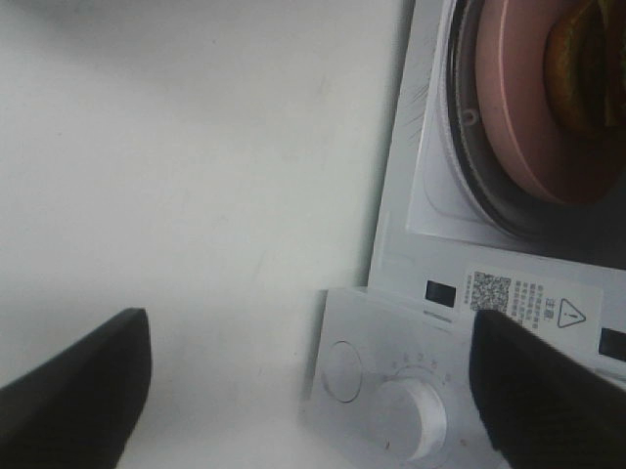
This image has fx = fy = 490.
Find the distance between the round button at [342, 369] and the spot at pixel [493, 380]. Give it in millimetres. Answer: 212 mm
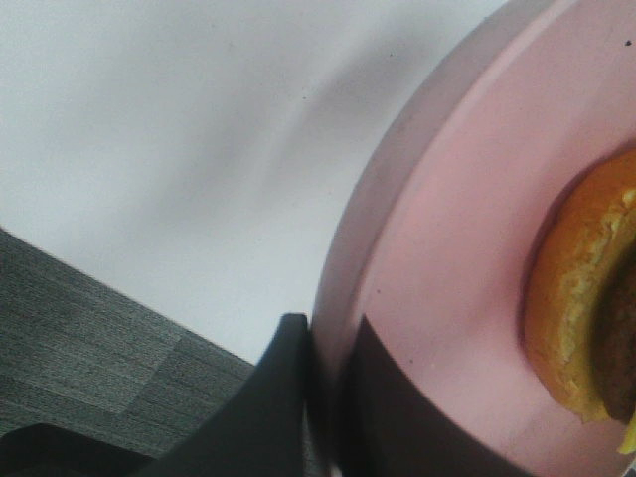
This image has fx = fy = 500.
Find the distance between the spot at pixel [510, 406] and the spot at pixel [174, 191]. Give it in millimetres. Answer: 162 mm
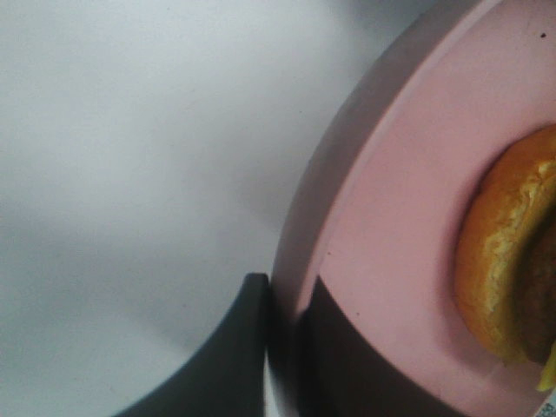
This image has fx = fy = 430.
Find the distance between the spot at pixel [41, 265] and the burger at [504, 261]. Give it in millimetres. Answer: 198 mm
